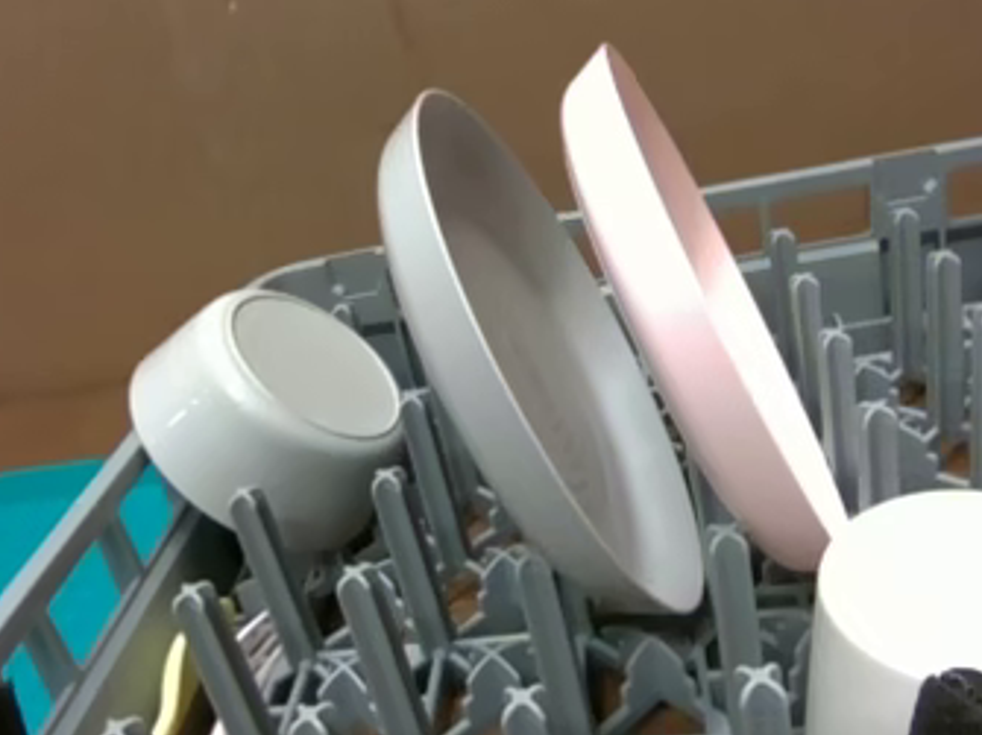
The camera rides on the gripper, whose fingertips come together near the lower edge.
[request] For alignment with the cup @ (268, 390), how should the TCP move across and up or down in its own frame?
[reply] left: 2.9 inches, down: 3.3 inches
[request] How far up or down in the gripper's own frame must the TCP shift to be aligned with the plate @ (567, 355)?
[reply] down: 3.1 inches
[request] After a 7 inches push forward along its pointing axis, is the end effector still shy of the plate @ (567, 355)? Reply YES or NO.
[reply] YES
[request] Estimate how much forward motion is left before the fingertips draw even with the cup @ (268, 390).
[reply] ~9.7 inches
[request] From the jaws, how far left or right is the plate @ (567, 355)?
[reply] right: 1.5 inches
